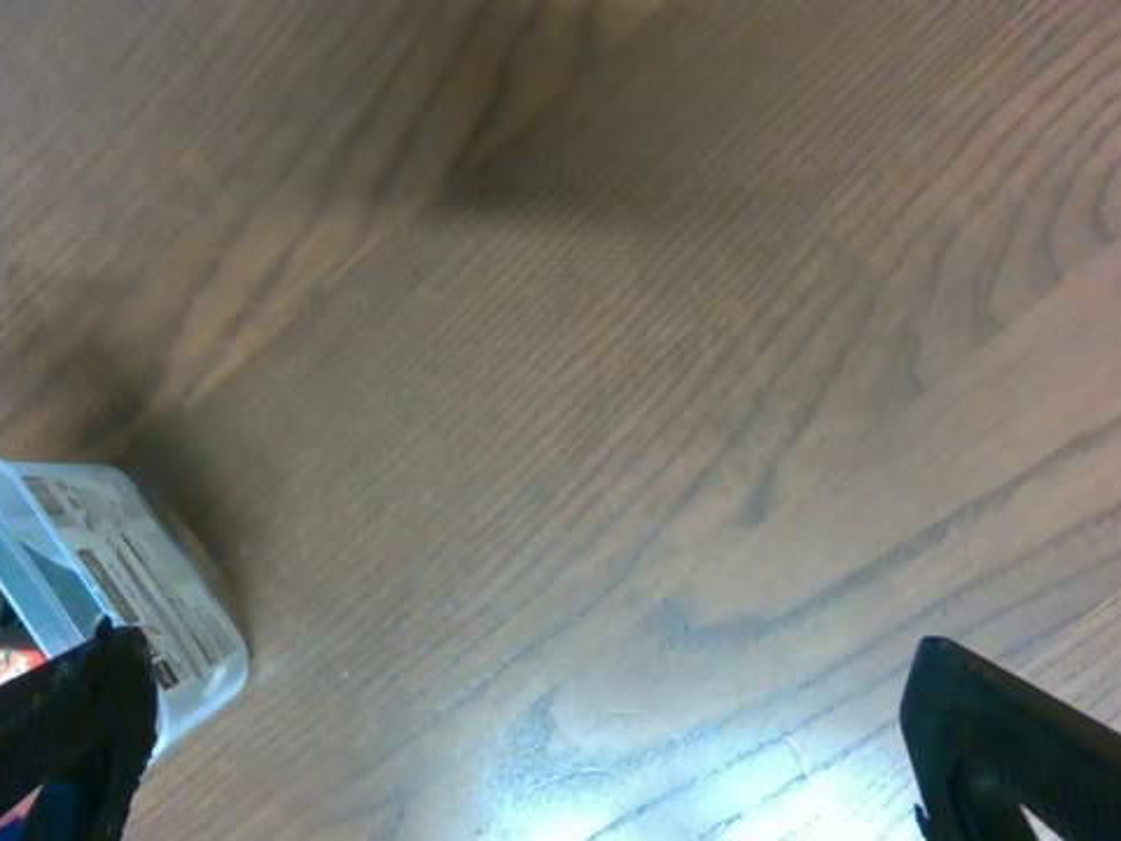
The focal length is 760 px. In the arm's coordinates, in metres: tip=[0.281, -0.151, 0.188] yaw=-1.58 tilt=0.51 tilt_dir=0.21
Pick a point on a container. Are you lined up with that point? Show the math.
Container: at (54, 536)
Going straight down, the gripper lands at: (591, 546)
Offset right in the picture ≈ -0.164 m
Offset up in the picture ≈ 0.006 m
Picture right, in the arm's axes = (cos(yaw), sin(yaw)) = (cos(-1.58), sin(-1.58)) = (-0.009, -1.000)
Picture up, in the arm's axes = (-sin(yaw), cos(yaw)) = (1.000, -0.009)
Move = offset right × picture right + offset up × picture up = -0.164 × (-0.009, -1.000) + 0.006 × (1.000, -0.009) = (0.007, 0.164) m
New position = tip + move = (0.281, -0.151) + (0.007, 0.164) = (0.288, 0.013) m
Length of the move = √(0.007² + 0.164²) = 0.164 m
Lined up (within 0.02 m)? 0.164 ≥ 0.02, so no
